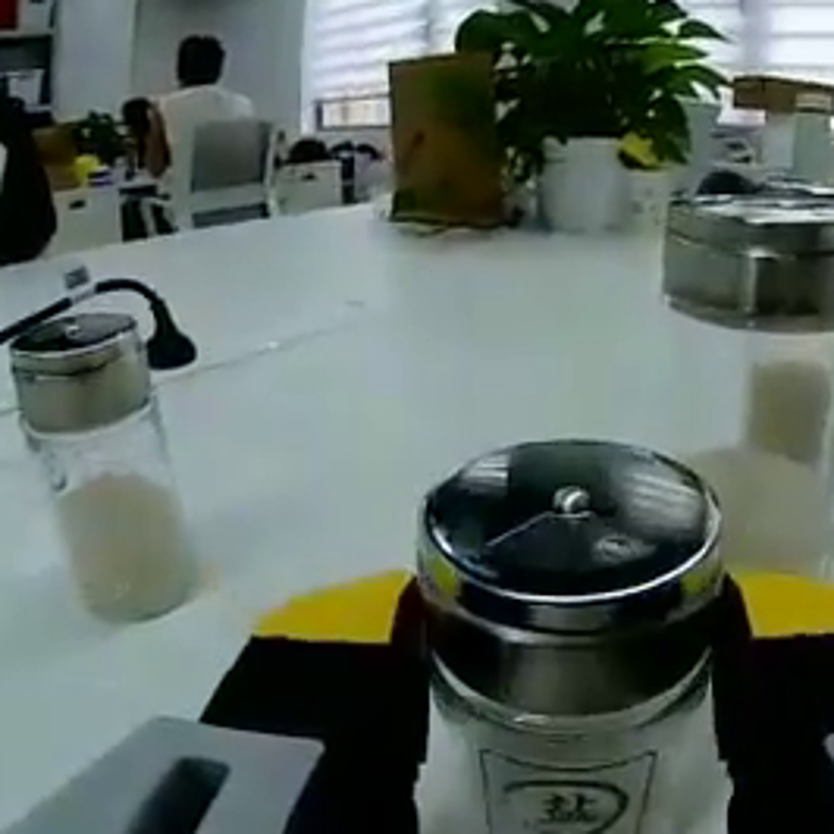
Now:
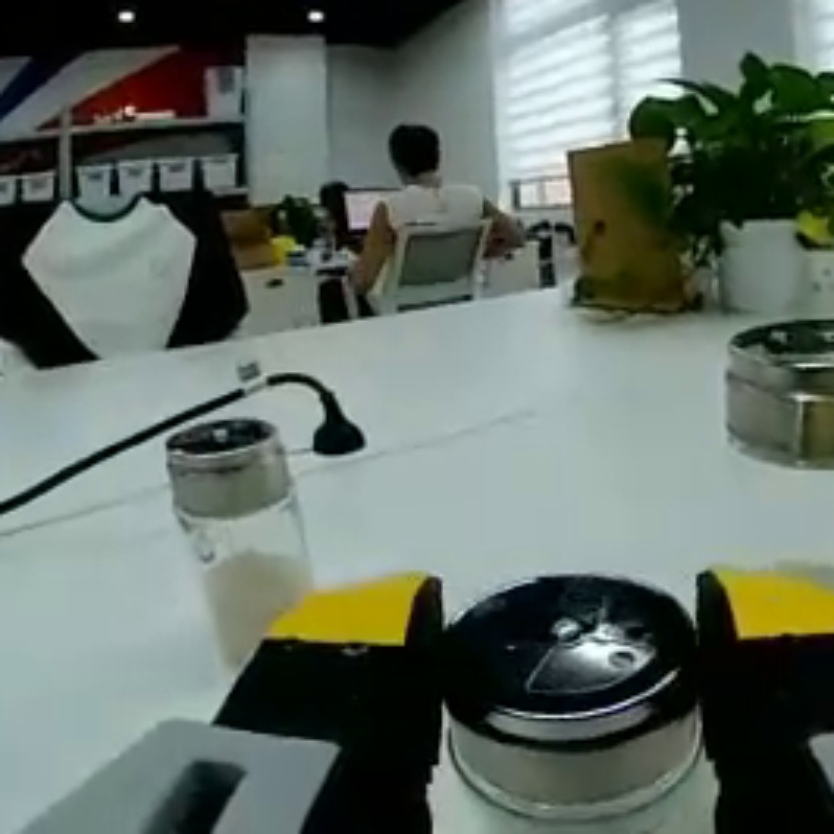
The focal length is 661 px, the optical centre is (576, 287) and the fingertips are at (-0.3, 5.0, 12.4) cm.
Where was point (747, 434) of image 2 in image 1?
[689, 292]
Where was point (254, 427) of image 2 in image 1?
[107, 320]
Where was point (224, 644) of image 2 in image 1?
[81, 584]
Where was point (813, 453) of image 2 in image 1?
[763, 311]
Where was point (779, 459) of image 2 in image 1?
[723, 318]
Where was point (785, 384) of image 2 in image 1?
[737, 238]
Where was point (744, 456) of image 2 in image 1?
[684, 316]
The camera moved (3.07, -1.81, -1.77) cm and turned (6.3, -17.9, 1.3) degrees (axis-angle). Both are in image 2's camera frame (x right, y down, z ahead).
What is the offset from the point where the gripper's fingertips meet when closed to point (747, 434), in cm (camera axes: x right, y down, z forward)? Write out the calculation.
Match in image 1: (689, 292)
Lens distortion: small
Without the rotation = (689, 292) rotated by (-6.3, 17.9, -1.3) degrees = (925, 365)
Shift in x = 925 - 747 = 178 px
Pixels from centre = 925 - 576 = 349 px
Depth = (focal length × move right - pixels from centre × move ahead) / shift = (661 × 3.07 - 349 × (-1.77)) / 178 = (2029.27 - (-617.73)) / 178 = 2647 / 178 = 14.9 cm
Right of the camera ≈ 4.0 cm
Down from the camera ≈ 3.4 cm
From the fingertips = (right, down, depth) - fingertips = (4.0, 3.4, 14.9) - (-0.3, 5.0, 12.4) = (4.3, -1.6, 2.5) cm
Would closing now pinch that exact spot? no
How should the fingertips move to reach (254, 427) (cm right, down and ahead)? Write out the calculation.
Match in image 1: (107, 320)
Lens distortion: too large to triangulate
Depth ≈ 21.2 cm
Right of the camera ≈ -11.5 cm
Down from the camera ≈ 5.0 cm
From the fingertips = (right, down, depth) - fingertips = (-11.5, 5.0, 21.2) - (-0.3, 5.0, 12.4) = (-11.2, 0.0, 8.8) cm
Would closing now pinch that exact spot? no
